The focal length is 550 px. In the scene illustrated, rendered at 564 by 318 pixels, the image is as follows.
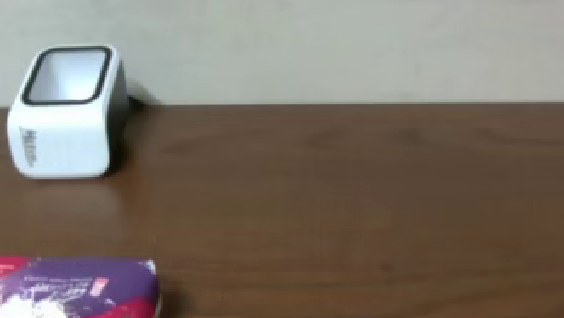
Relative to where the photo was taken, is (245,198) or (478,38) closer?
(245,198)

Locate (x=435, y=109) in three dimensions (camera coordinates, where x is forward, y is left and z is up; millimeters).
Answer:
(594, -162, 52)

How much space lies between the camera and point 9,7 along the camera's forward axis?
585 mm

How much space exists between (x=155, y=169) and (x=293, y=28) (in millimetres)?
210

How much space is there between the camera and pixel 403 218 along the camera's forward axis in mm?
418

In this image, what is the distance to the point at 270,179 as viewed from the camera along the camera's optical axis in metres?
0.47

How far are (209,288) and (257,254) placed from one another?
4.5 centimetres

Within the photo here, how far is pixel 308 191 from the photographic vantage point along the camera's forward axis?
0.46 meters

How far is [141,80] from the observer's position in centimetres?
61.7

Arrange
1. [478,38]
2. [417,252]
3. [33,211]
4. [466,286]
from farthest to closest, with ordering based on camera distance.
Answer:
[478,38], [33,211], [417,252], [466,286]

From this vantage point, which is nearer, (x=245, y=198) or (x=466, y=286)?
(x=466, y=286)

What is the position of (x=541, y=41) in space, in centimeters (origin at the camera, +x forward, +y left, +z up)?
(57.6, -26.3, 11.9)

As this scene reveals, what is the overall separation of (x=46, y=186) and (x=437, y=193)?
0.33 m

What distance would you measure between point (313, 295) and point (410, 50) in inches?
13.00

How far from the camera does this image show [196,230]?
16.20 inches

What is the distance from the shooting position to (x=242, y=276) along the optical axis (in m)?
0.36

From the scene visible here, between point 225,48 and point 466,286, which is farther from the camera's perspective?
point 225,48

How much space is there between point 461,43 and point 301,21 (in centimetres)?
16.6

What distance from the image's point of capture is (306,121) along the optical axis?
57.4cm

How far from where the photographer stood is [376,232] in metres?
0.41

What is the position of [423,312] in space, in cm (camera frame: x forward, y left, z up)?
(33.3, -8.5, -9.3)

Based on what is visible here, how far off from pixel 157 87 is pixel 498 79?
37.0 centimetres

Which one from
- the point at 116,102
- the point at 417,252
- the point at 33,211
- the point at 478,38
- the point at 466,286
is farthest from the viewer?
the point at 478,38
